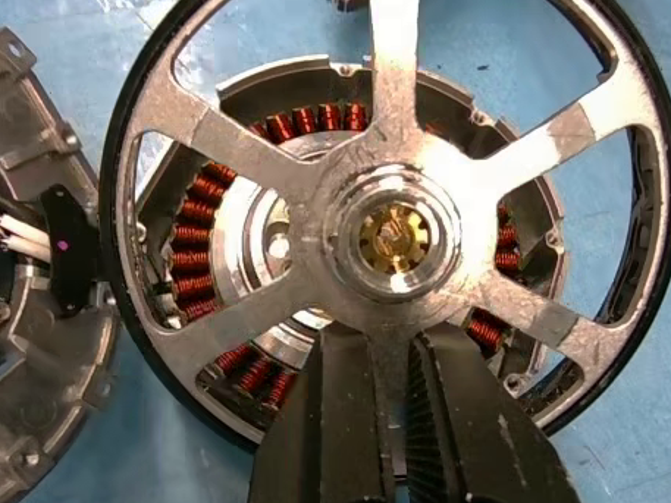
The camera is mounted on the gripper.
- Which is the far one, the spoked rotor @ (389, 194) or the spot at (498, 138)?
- the spot at (498, 138)
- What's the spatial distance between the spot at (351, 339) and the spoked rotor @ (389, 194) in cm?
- 2.3 cm
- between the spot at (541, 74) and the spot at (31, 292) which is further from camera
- the spot at (541, 74)
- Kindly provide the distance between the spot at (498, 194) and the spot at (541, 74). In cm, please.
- 11.9 cm
